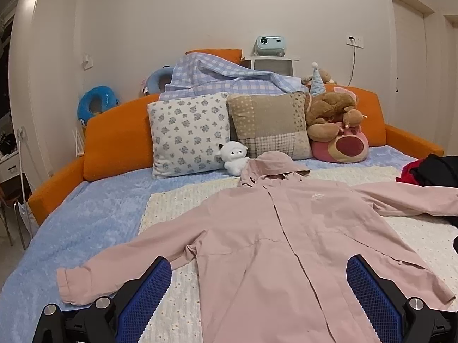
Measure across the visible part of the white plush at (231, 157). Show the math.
True size ~ 13.9 cm
Edges: (225, 168), (240, 142)
Size in pixels = sqrt((240 - 225)**2 + (168 - 142)**2) = 30 px
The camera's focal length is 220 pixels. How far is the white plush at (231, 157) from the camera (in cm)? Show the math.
Depth = focal length * true size / size in pixels = 220 * 13.9 / 30 = 101.9 cm
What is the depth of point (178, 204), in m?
0.764
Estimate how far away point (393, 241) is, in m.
0.492
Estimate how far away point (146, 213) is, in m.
0.718
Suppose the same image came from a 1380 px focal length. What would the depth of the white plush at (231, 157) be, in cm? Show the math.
Depth = focal length * true size / size in pixels = 1380 * 13.9 / 30 = 639.4 cm
